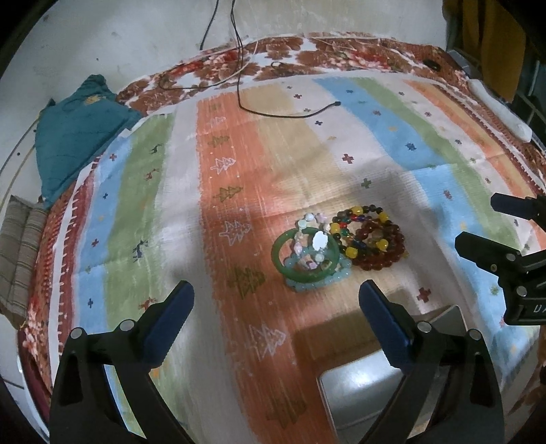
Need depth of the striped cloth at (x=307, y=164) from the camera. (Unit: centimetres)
30.7 centimetres.
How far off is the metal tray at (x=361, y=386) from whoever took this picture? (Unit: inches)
4.5 inches.
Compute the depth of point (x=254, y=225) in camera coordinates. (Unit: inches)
10.3 inches.
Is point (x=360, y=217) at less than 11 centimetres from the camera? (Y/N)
N.
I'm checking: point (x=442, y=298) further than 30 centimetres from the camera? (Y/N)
N.
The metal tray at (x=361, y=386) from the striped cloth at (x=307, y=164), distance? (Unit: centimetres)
28.9 centimetres.
